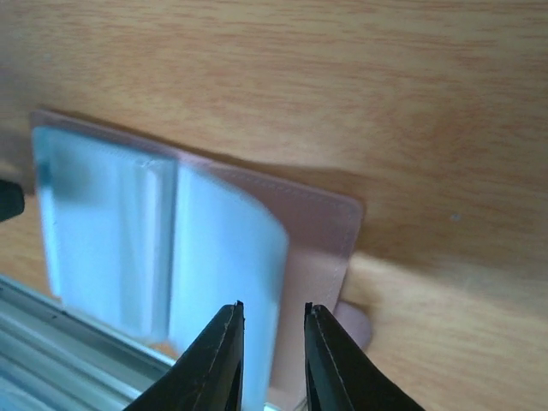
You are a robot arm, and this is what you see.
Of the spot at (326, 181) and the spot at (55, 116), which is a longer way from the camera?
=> the spot at (55, 116)
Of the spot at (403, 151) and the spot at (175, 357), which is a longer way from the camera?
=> the spot at (175, 357)
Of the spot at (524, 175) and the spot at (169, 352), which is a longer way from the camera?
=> the spot at (169, 352)
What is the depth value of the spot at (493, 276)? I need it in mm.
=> 104 mm
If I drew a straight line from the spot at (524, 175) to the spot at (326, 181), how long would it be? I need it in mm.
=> 56 mm
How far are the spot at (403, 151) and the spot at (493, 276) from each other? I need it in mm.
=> 48 mm
